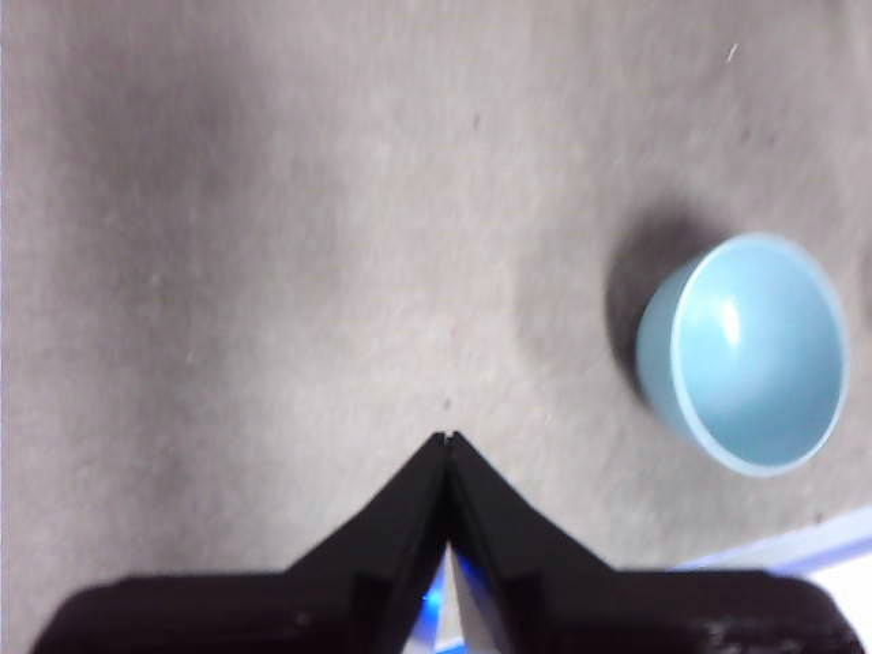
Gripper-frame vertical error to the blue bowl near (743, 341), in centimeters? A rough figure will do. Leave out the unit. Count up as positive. -7
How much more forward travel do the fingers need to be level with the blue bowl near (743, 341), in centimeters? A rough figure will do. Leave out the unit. 24
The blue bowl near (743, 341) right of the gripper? yes
